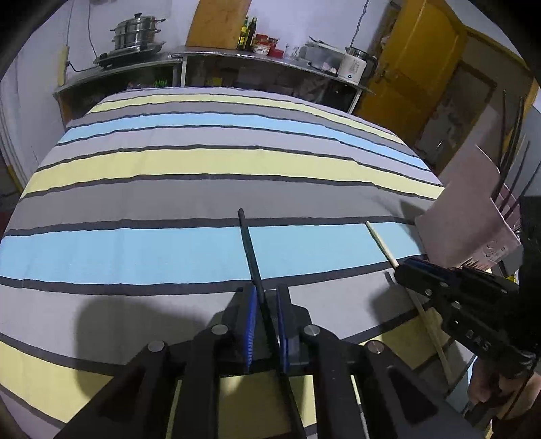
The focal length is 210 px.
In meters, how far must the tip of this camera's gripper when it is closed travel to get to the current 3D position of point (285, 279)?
0.016

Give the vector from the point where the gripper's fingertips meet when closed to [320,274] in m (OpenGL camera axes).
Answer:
(0.039, 0.007, -0.018)

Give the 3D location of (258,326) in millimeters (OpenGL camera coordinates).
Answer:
(-5, -55, -117)

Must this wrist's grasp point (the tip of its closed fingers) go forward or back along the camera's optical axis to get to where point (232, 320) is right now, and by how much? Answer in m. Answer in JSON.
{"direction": "back", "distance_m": 0.040}

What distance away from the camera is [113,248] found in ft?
0.388

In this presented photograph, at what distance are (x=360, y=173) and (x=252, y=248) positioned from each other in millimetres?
193

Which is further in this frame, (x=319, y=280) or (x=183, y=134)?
(x=183, y=134)

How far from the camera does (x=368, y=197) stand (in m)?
0.220

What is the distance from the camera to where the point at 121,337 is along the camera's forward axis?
0.090 meters

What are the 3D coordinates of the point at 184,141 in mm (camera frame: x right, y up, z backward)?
(-93, 105, -202)

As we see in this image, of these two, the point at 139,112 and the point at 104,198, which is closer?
the point at 104,198

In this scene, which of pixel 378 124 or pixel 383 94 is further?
pixel 378 124

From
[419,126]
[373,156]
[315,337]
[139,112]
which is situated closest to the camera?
[315,337]

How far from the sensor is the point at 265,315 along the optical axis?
12.0 centimetres

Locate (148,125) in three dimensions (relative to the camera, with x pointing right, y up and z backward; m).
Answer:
(-0.157, 0.146, -0.211)

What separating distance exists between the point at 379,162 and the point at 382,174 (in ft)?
0.138

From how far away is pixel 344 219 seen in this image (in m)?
0.187

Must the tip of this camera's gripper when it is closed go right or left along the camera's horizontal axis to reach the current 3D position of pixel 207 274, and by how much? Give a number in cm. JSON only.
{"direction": "left", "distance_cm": 3.8}

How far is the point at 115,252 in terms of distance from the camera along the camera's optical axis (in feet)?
0.384

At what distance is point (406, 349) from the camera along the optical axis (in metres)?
0.124

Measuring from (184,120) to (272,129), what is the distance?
12.2 centimetres

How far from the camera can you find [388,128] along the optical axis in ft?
4.358

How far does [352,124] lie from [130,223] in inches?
17.67

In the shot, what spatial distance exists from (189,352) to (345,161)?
0.274 metres

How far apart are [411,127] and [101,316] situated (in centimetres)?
213.8

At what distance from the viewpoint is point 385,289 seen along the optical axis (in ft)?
0.500

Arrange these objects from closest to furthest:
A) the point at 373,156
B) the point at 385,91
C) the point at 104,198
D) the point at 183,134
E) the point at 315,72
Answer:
the point at 104,198, the point at 183,134, the point at 373,156, the point at 315,72, the point at 385,91
